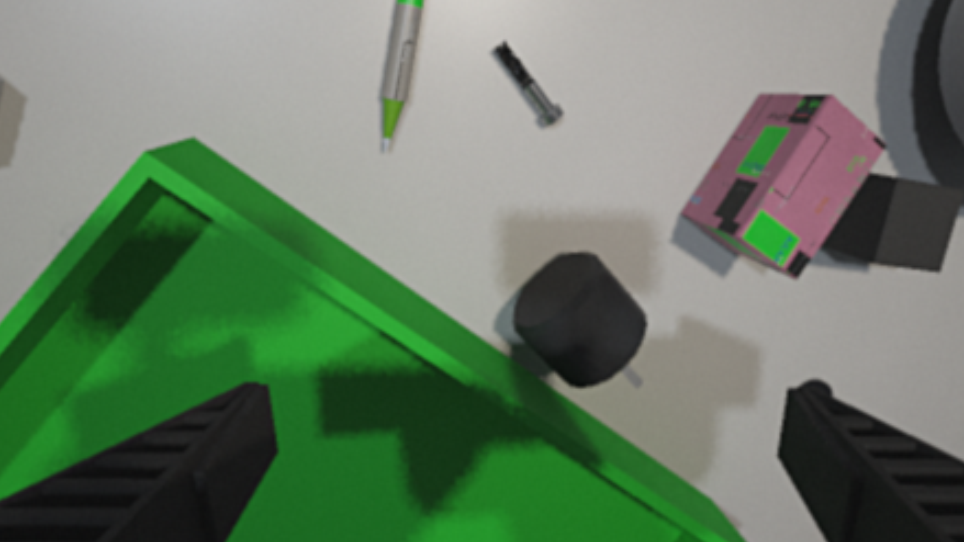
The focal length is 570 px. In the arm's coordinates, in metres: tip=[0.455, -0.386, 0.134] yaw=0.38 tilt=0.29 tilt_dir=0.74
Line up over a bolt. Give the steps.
Bolt: at (530, 86)
Where the gripper would land: (450, 258)
Error right in the picture ≈ 0.029 m
Error up in the picture ≈ 0.066 m
Picture right, in the arm's axes = (cos(yaw), sin(yaw)) = (cos(0.38), sin(0.38)) = (0.929, 0.371)
Picture up, in the arm's axes = (-sin(yaw), cos(yaw)) = (-0.371, 0.929)
Move = error right × picture right + error up × picture up = 0.029 × (0.929, 0.371) + 0.066 × (-0.371, 0.929) = (0.002, 0.072) m
Target = tip + move = (0.455, -0.386) + (0.002, 0.072) = (0.457, -0.314) m
Distance to move = √(0.002² + 0.072²) = 0.072 m
Already lined up (within 0.02 m)? 0.072 ≥ 0.02, so no
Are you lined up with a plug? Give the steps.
Plug: at (580, 321)
Where the gripper would land: (450, 258)
Error right in the picture ≈ 0.039 m
Error up in the picture ≈ -0.013 m
Picture right, in the arm's axes = (cos(yaw), sin(yaw)) = (cos(0.38), sin(0.38)) = (0.929, 0.371)
Picture up, in the arm's axes = (-sin(yaw), cos(yaw)) = (-0.371, 0.929)
Move = error right × picture right + error up × picture up = 0.039 × (0.929, 0.371) + (-0.013) × (-0.371, 0.929) = (0.041, 0.002) m
Target = tip + move = (0.455, -0.386) + (0.041, 0.002) = (0.496, -0.384) m
Distance to move = √(0.041² + 0.002²) = 0.041 m
Lined up (within 0.02 m)? 0.041 ≥ 0.02, so no
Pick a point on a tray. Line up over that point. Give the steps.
Tray: at (343, 409)
Where the gripper would land: (450, 258)
Error right in the picture ≈ -0.043 m
Error up in the picture ≈ -0.057 m
Picture right, in the arm's axes = (cos(yaw), sin(yaw)) = (cos(0.38), sin(0.38)) = (0.929, 0.371)
Picture up, in the arm's axes = (-sin(yaw), cos(yaw)) = (-0.371, 0.929)
Move = error right × picture right + error up × picture up = -0.043 × (0.929, 0.371) + (-0.057) × (-0.371, 0.929) = (-0.019, -0.069) m
Target = tip + move = (0.455, -0.386) + (-0.019, -0.069) = (0.436, -0.455) m
Distance to move = √((-0.019)² + (-0.069)²) = 0.072 m
Already lined up (within 0.02 m)? 0.072 ≥ 0.02, so no
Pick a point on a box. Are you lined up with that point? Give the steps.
Box: at (785, 178)
Where the gripper would land: (450, 258)
Error right in the picture ≈ 0.116 m
Error up in the picture ≈ 0.033 m
Picture right, in the arm's axes = (cos(yaw), sin(yaw)) = (cos(0.38), sin(0.38)) = (0.929, 0.371)
Picture up, in the arm's axes = (-sin(yaw), cos(yaw)) = (-0.371, 0.929)
Move = error right × picture right + error up × picture up = 0.116 × (0.929, 0.371) + 0.033 × (-0.371, 0.929) = (0.096, 0.074) m
Target = tip + move = (0.455, -0.386) + (0.096, 0.074) = (0.551, -0.312) m
Distance to move = √(0.096² + 0.074²) = 0.121 m
Lined up (within 0.02 m)? 0.121 ≥ 0.02, so no
